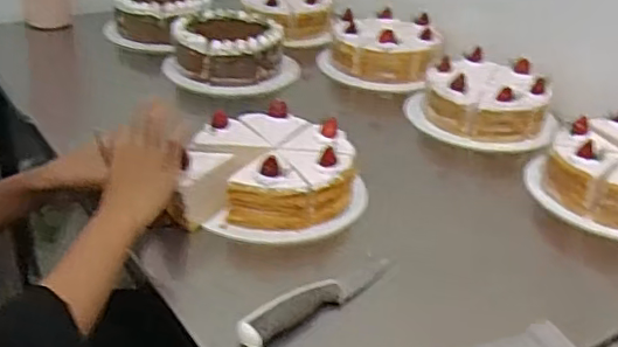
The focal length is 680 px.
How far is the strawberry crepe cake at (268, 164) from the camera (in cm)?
75.6
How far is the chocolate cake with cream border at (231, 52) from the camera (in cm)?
107.1
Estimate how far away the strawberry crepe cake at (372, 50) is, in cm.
113.2
